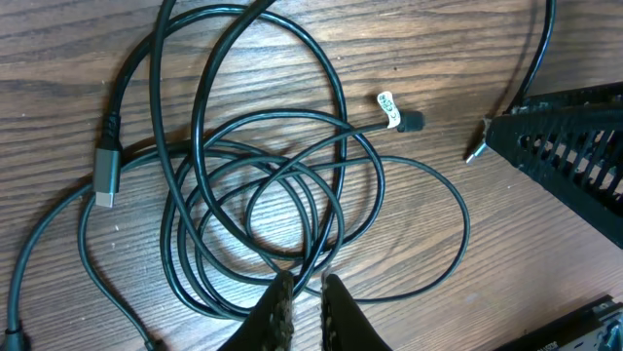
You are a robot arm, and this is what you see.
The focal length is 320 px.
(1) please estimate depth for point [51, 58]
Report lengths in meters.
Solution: About 0.131 m.
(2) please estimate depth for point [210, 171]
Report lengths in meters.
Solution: About 0.172 m.
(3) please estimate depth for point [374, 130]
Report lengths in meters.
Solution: About 0.183 m.
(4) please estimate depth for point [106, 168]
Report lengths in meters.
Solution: About 0.142 m.
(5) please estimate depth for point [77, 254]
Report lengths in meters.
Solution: About 0.165 m.
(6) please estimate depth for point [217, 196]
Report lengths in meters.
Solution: About 0.179 m.
